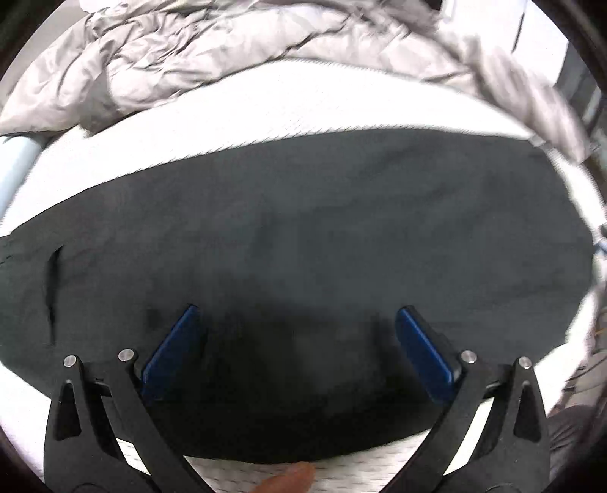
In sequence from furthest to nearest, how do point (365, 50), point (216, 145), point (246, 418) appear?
point (365, 50) > point (216, 145) > point (246, 418)

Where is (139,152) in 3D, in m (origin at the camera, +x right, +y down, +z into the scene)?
(-0.236, -0.136, 0.271)

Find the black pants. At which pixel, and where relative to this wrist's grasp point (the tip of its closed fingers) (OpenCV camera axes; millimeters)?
[303, 235], offset (5, -41, 43)

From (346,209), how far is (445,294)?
0.102 meters

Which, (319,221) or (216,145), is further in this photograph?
(216,145)

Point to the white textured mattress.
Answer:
(265, 113)

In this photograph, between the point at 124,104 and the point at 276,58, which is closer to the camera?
the point at 124,104

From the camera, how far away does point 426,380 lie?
7.2 centimetres

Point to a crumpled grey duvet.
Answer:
(197, 49)

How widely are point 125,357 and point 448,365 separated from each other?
117 millimetres

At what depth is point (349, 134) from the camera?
236 mm

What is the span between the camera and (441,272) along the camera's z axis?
0.153m

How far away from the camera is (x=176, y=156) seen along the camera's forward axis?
26.1 centimetres

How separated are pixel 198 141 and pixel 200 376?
280mm

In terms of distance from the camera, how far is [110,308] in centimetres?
14.6

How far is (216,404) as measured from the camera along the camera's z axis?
111 mm

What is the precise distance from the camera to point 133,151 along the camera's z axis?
27.4 cm

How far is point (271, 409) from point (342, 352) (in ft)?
0.183

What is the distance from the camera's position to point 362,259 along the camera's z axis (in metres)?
0.162

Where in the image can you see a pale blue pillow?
(15, 163)

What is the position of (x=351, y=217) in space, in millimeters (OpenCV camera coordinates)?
(42, -21, 180)
